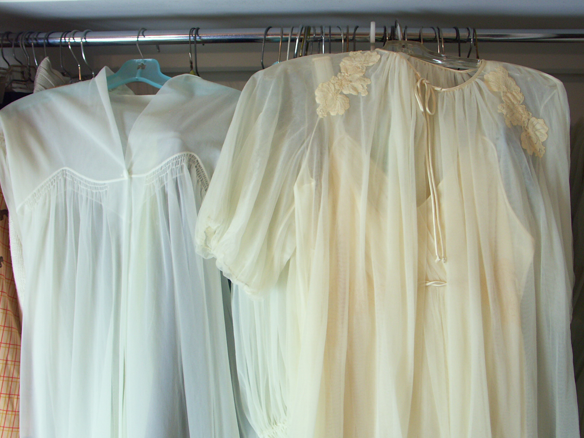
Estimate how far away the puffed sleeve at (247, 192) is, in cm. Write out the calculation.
Edges: (287, 61), (251, 294)
True size ≈ 40.1 cm
Apparent size = sqrt((287 - 251)^2 + (294 - 61)^2) = 236 px
Focal length ≈ 550 px
Distance = focal length * true size / apparent size = 550 * 40.1 / 236 = 93.5 cm
